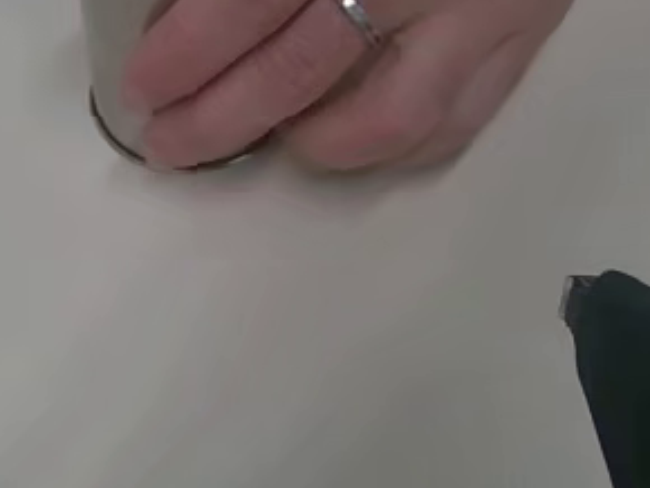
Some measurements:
(1) What's the depth of point (507, 151) in this frame (inches)? Tell me briefly.
Solution: Depth: 10.1 inches.
(2) Tell me the distance from the viewpoint to point (332, 142). Use inches. Tell me briefly.
Solution: I'd say 8.9 inches.
(3) What's the camera depth reading for point (373, 117) (inches)? Tell me briefly.
Solution: It's 8.7 inches away.
(4) How much distance separates the camera from point (299, 7) (inches)? Tell me briefly.
Solution: Roughly 8.2 inches from the viewpoint.
(5) Taking depth into account, what's the distance between point (173, 368) and point (207, 50) (inches)? Tell me briefly.
Solution: They're about 3.1 inches apart.
(6) Quick one: depth of point (110, 442) (inches)? Tell me briefly.
Solution: Somewhere near 8.1 inches.
